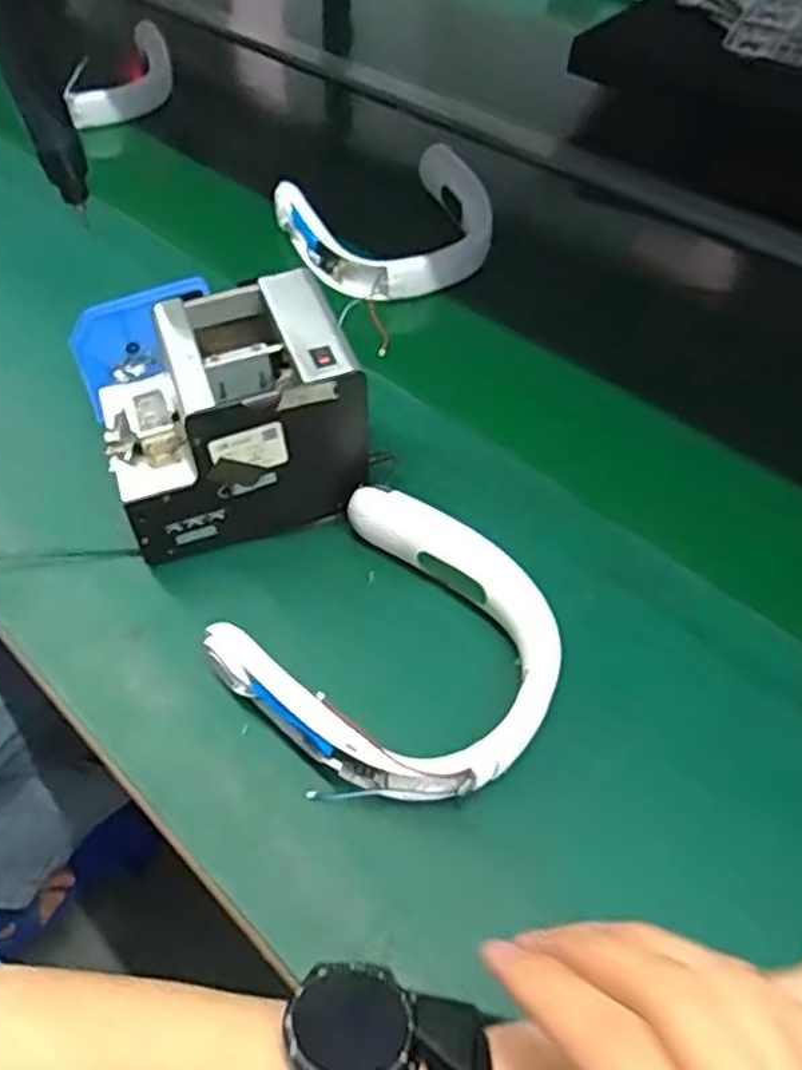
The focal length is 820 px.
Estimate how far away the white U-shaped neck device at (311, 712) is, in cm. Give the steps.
Opposite edges: (348, 502), (549, 706)
Physical size ~ 19.0 cm
Size in pixels = sqrt((549 - 348)**2 + (706 - 502)**2) = 286 px
Distance = focal length * physical size / size in pixels = 820 * 19.0 / 286 = 54.5 cm
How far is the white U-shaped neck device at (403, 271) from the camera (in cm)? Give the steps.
Opposite edges: (295, 251), (491, 203)
Physical size ~ 21.5 cm
Size in pixels = sqrt((491 - 295)**2 + (251 - 203)**2) = 202 px
Distance = focal length * physical size / size in pixels = 820 * 21.5 / 202 = 87.3 cm
